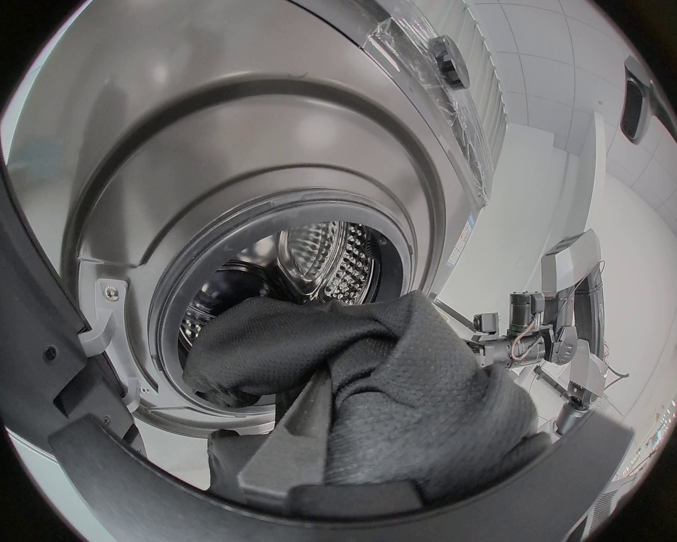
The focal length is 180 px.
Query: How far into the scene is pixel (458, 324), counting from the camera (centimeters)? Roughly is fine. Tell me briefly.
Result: Measured from the camera, pixel (458, 324) is 201 cm away.
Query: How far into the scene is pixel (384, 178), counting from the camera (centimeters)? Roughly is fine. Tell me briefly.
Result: The distance from the camera to pixel (384, 178) is 15 cm.
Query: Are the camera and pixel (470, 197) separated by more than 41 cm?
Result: No.
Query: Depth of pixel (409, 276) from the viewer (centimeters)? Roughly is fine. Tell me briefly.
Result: From the lens, pixel (409, 276) is about 25 cm away.
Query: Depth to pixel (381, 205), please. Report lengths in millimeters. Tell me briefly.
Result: From the viewpoint of this photo, pixel (381, 205) is 156 mm away.
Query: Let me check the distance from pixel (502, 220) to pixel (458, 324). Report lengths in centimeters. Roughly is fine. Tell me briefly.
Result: Going straight from pixel (502, 220) to pixel (458, 324) covers 142 cm.
